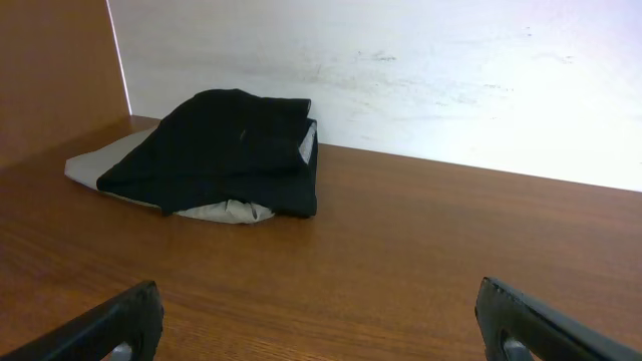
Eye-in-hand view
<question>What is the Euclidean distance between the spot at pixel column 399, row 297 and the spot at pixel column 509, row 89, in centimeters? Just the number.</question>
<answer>40.5</answer>
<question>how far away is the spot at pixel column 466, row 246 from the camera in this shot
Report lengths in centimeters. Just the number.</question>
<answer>39.4</answer>
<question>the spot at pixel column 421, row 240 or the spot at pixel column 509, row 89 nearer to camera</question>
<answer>spot at pixel column 421, row 240</answer>
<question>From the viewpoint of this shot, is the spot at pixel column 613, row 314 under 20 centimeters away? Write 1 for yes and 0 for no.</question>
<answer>0</answer>
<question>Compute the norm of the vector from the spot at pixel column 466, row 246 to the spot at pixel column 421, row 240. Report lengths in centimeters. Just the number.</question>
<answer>5.4</answer>
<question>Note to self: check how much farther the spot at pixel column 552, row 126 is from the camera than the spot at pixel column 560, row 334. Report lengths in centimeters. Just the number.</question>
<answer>47.5</answer>
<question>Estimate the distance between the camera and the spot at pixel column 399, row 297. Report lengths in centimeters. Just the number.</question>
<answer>31.8</answer>
